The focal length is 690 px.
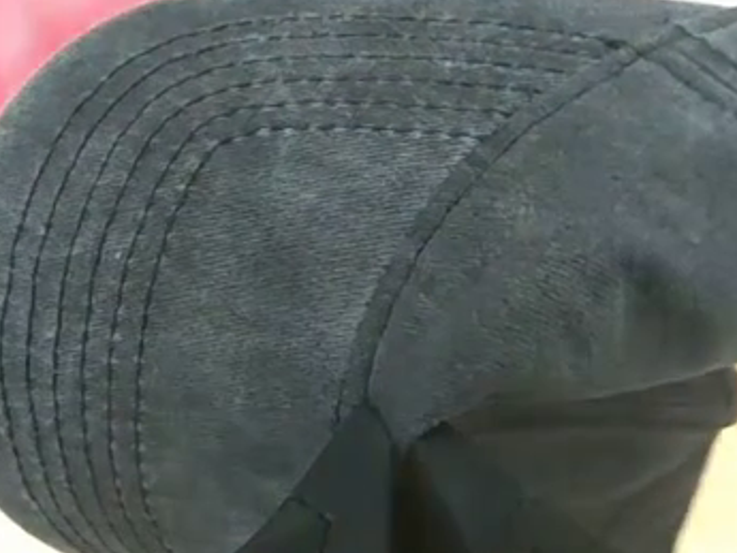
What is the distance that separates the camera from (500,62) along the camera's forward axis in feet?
0.363

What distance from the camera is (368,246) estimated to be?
0.103m

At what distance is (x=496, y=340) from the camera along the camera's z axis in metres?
0.101

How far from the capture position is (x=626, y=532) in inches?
4.94

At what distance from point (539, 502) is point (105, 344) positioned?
69 mm

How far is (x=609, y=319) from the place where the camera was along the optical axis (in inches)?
4.12

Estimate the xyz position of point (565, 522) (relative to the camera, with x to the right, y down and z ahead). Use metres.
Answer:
(0.020, 0.025, 0.069)

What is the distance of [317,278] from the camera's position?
103 millimetres

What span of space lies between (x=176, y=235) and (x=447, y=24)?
0.180 feet

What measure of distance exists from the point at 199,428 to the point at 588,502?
2.64 inches

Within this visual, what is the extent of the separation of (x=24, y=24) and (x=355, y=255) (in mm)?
296

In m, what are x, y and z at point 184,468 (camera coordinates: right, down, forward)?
(-0.030, 0.031, 0.108)

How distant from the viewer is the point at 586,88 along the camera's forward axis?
11.0 cm

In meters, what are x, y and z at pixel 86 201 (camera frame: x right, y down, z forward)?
(-0.045, -0.012, 0.108)

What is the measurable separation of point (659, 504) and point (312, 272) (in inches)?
3.07

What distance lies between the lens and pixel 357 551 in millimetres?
61

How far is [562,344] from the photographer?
0.337 feet
